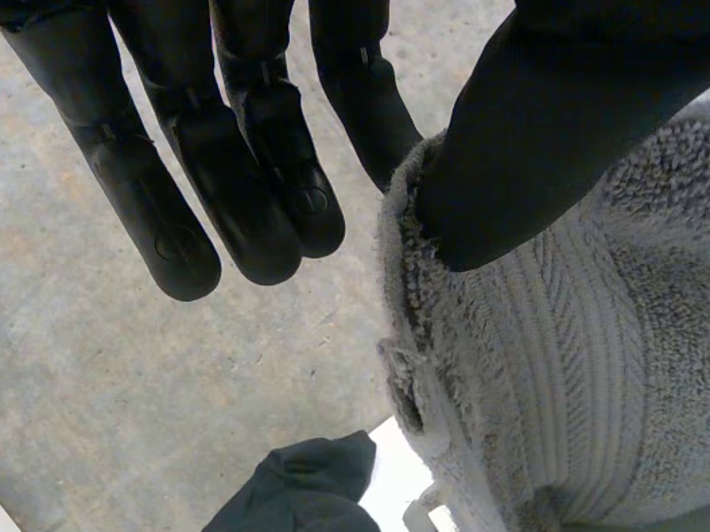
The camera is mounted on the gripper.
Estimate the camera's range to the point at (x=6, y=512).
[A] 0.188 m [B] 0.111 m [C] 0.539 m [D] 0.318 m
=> [C] 0.539 m
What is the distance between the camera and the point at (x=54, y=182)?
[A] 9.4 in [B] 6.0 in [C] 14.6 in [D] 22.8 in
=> [D] 22.8 in
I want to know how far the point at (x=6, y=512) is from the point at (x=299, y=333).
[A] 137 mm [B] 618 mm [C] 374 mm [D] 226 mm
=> [C] 374 mm
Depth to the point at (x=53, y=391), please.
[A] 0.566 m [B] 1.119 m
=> [A] 0.566 m
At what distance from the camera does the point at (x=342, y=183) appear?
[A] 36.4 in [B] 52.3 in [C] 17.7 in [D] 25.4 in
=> [D] 25.4 in
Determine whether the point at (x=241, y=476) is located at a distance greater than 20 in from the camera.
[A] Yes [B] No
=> [A] Yes
